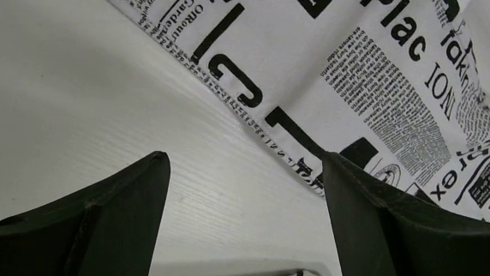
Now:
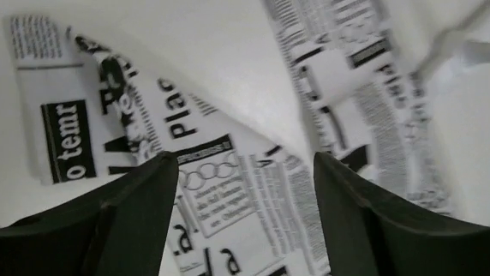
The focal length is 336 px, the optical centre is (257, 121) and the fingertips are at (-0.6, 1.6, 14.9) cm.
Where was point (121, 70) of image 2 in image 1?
out of view
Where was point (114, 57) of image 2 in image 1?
out of view
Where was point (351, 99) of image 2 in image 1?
[321, 78]
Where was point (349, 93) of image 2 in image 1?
[316, 67]
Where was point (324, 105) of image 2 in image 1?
[273, 108]
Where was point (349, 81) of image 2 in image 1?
[313, 42]
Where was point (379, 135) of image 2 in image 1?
[384, 118]
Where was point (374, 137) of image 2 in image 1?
[376, 122]
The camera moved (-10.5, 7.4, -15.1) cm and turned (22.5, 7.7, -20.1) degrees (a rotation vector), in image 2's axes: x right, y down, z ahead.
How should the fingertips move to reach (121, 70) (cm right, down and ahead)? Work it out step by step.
In image 1: out of view, so can't triangulate
Depth ~ 24.4 cm
Right of the camera = (x - centre x) * depth / focal length = (121 - 257) * 24.4 / 336 = -9.9 cm
Down from the camera = (y - centre y) * depth / focal length = (70 - 121) * 24.4 / 336 = -3.7 cm
From the fingertips = (right, down, depth) - fingertips = (-9.9, -3.7, 24.4) - (-0.6, 1.6, 14.9) = (-9.3, -5.3, 9.5) cm
Would the fingertips close on that exact spot? no
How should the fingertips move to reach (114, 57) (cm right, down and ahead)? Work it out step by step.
In image 1: out of view, so can't triangulate
Depth ~ 24.2 cm
Right of the camera = (x - centre x) * depth / focal length = (114 - 257) * 24.2 / 336 = -10.3 cm
Down from the camera = (y - centre y) * depth / focal length = (57 - 121) * 24.2 / 336 = -4.6 cm
From the fingertips = (right, down, depth) - fingertips = (-10.3, -4.6, 24.2) - (-0.6, 1.6, 14.9) = (-9.7, -6.2, 9.3) cm
Would the fingertips close on that exact spot? no
